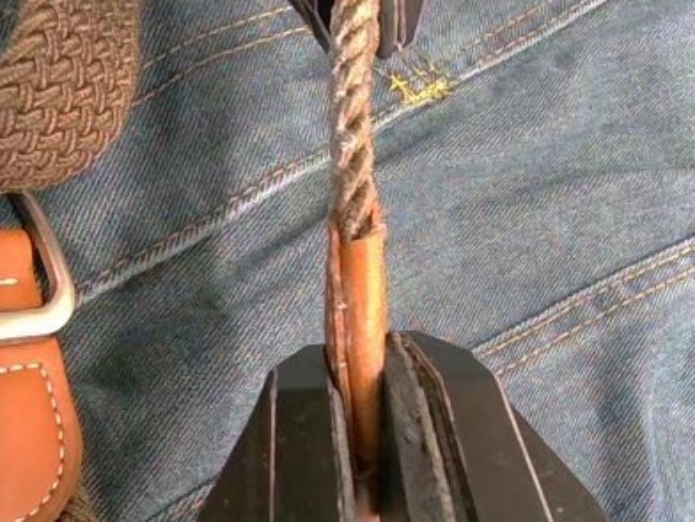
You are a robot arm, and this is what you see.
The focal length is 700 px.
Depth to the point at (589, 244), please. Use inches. About 8.1 inches.
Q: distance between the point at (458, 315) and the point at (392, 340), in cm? Looks like 10.5 centimeters.
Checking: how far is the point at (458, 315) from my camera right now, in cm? Depth: 18.9 centimeters.
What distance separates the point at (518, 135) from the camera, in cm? 20.8 centimeters from the camera.
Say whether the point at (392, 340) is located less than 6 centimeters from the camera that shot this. Nope.
